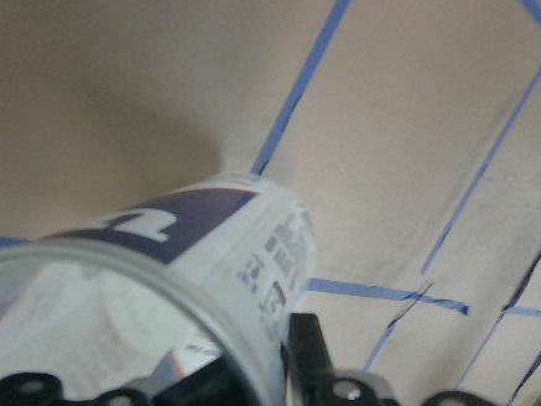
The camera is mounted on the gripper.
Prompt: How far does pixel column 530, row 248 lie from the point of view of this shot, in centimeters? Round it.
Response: 65 cm

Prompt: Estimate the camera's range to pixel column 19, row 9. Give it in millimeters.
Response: 207 mm

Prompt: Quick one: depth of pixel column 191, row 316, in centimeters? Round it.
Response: 12 cm

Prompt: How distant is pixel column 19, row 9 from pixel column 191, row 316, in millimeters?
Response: 147 mm

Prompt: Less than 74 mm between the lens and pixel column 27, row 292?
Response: no

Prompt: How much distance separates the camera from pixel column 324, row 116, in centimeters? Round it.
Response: 34 cm

